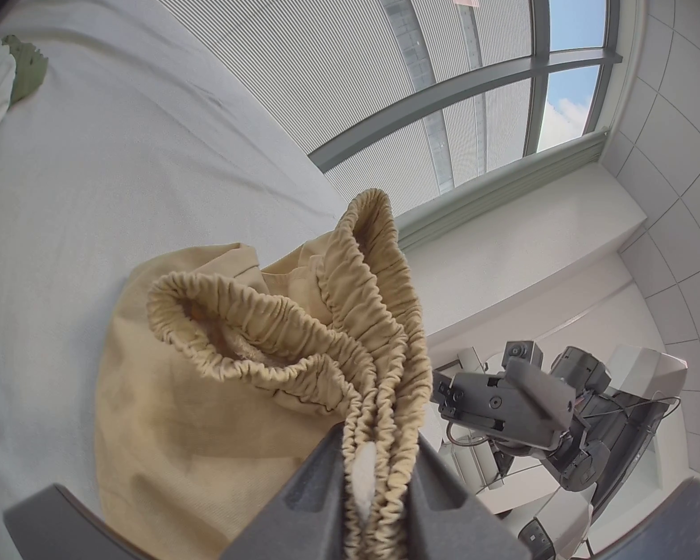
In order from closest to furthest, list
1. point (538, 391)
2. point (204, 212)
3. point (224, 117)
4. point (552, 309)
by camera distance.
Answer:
point (538, 391)
point (204, 212)
point (224, 117)
point (552, 309)

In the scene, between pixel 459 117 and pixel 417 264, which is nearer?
pixel 459 117

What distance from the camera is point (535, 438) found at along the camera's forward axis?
0.103 meters

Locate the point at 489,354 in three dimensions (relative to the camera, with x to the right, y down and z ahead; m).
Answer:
(1.431, 0.747, 2.033)

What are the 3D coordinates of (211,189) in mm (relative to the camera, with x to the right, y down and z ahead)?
(-215, -143, 322)

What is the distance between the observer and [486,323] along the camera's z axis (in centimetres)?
208.1

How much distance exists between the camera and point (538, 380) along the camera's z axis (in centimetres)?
8.8

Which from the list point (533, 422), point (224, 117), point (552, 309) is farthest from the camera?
point (552, 309)

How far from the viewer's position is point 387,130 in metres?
1.140

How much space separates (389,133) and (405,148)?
18.8 centimetres

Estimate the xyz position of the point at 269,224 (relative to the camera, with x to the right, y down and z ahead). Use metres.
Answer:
(-0.157, -0.110, 0.440)

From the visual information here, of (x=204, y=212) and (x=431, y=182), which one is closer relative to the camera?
(x=204, y=212)

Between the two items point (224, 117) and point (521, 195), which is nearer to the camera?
point (224, 117)

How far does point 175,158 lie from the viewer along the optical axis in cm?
27.1

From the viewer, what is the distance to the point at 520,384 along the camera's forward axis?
89mm

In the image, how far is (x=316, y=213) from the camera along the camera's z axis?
0.754 metres

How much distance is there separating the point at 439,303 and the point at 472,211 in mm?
829

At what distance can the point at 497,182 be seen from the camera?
1.535 metres

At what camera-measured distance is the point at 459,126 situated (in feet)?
4.041

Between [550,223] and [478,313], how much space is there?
1049 mm

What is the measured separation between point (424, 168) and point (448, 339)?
1.617m

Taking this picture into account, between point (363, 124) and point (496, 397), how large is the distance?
142.1 cm

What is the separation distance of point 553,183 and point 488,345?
172.3cm
